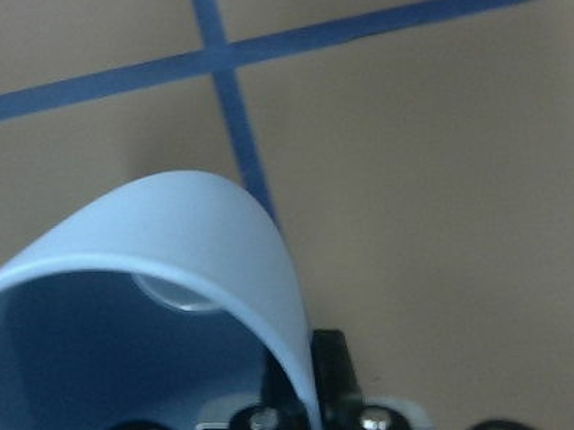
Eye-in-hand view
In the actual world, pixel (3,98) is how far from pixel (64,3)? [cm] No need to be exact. Approx. 4 centimeters.
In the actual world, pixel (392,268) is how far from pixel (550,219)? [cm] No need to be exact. Approx. 6 centimeters.
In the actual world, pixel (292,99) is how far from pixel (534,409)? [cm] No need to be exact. Approx. 15 centimeters.
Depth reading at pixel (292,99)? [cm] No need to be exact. Approx. 25 centimeters.
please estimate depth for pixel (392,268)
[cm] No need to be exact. Approx. 26 centimeters.
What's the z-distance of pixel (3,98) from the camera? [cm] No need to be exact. Approx. 25 centimeters.
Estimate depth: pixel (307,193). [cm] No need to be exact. Approx. 26 centimeters.
